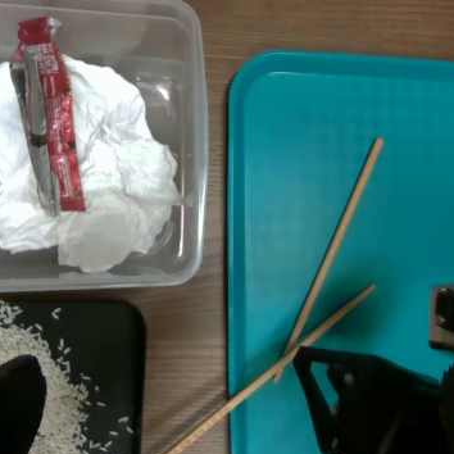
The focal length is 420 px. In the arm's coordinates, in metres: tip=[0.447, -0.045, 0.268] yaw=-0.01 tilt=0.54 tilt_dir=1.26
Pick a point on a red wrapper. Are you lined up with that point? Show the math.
Red wrapper: at (36, 30)
Where the gripper would land: (189, 287)
Offset right in the image ≈ -0.100 m
Offset up in the image ≈ 0.165 m
Image right, in the arm's axes = (cos(yaw), sin(yaw)) = (cos(-0.01), sin(-0.01)) = (1.000, -0.010)
Image up, in the arm's axes = (-sin(yaw), cos(yaw)) = (0.010, 1.000)
Move = offset right × image right + offset up × image up = -0.100 × (1.000, -0.010) + 0.165 × (0.010, 1.000) = (-0.098, 0.166) m
New position = tip + move = (0.447, -0.045) + (-0.098, 0.166) = (0.349, 0.121) m
Distance to move = √((-0.098)² + 0.166²) = 0.193 m
Lined up (within 0.02 m)? 0.193 ≥ 0.02, so no
